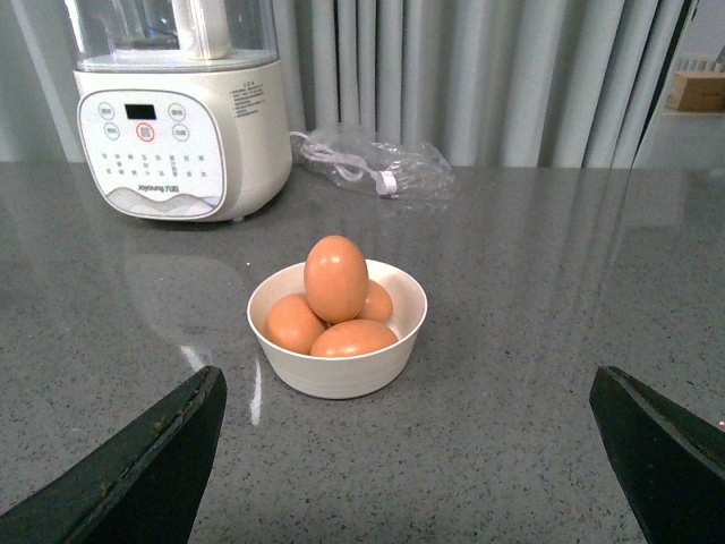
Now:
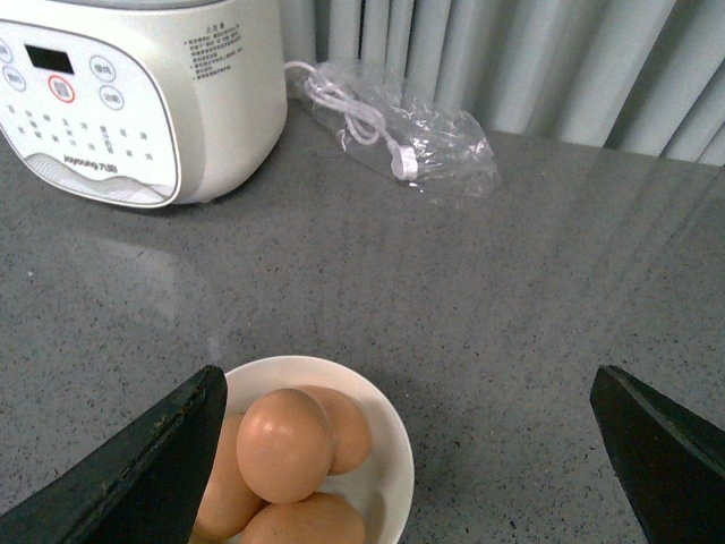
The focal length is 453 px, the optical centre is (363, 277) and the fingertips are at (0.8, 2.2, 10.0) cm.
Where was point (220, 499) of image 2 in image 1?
[295, 323]
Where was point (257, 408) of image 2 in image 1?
[315, 253]
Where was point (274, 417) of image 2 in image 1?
[329, 253]
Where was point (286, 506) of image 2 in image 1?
[340, 325]
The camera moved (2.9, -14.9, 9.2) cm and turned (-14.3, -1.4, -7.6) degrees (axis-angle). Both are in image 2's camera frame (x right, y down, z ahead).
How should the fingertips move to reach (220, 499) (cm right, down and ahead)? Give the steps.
In image 1: (295, 323)
Lens distortion: small
Without the rotation = (295, 323) rotated by (14.3, 1.4, 7.6) degrees = (308, 201)
Disparity in y = 201 - 499 = -298 px
Pixels from centre = 201 - 277 = -76 px
Depth = (focal length * move down - pixels from centre * move ahead) / disparity = (453 * (-14.9) - (-76) * 9.2) / (-298) = (-6749.7 - (-699.2)) / (-298) = -6050.5 / (-298) = 20.3 cm
Right of the camera = (x - centre x) * depth / focal length = (220 - 363) * 20.3 / 453 = -6.4 cm
Down from the camera = (y - centre y) * depth / focal length = (499 - 277) * 20.3 / 453 = 9.9 cm
From the fingertips = (right, down, depth) - fingertips = (-6.4, 9.9, 20.3) - (0.8, 2.2, 10.0) = (-7.2, 7.7, 10.3) cm
Between the fingers? no
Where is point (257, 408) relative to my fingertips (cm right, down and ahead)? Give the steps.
In image 1: (315, 253)
Lens distortion: small
Without the rotation = (315, 253) rotated by (14.3, 1.4, 7.6) degrees = (336, 130)
Disparity in y = 130 - 408 = -278 px
Pixels from centre = 130 - 277 = -147 px
Depth = (focal length * move down - pixels from centre * move ahead) / disparity = (453 * (-14.9) - (-147) * 9.2) / (-278) = (-6749.7 - (-1352.4)) / (-278) = -5397.3 / (-278) = 19.4 cm
Right of the camera = (x - centre x) * depth / focal length = (257 - 363) * 19.4 / 453 = -4.5 cm
Down from the camera = (y - centre y) * depth / focal length = (408 - 277) * 19.4 / 453 = 5.6 cm
From the fingertips = (right, down, depth) - fingertips = (-4.5, 5.6, 19.4) - (0.8, 2.2, 10.0) = (-5.3, 3.4, 9.4) cm
Between the fingers? no
